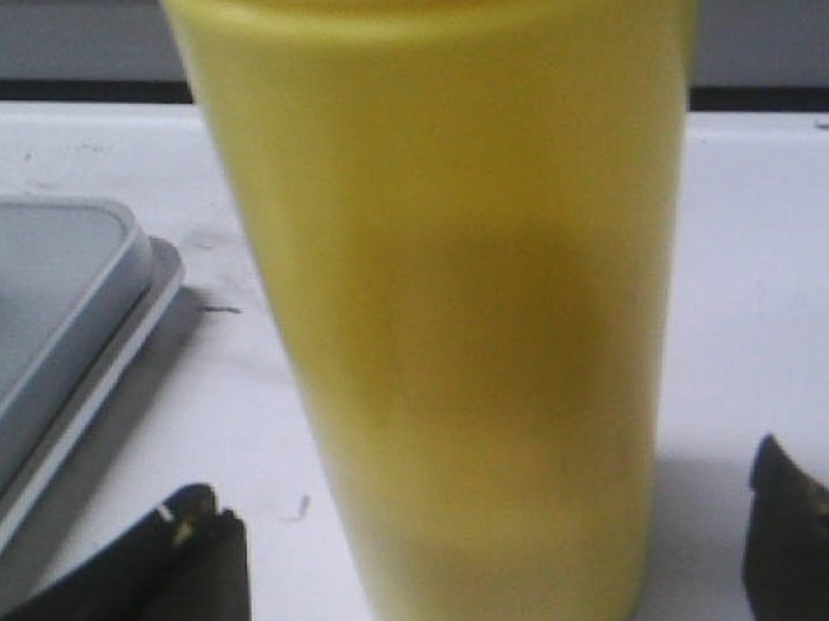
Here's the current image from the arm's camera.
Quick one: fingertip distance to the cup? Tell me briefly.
6.3 centimeters from the fingertips.

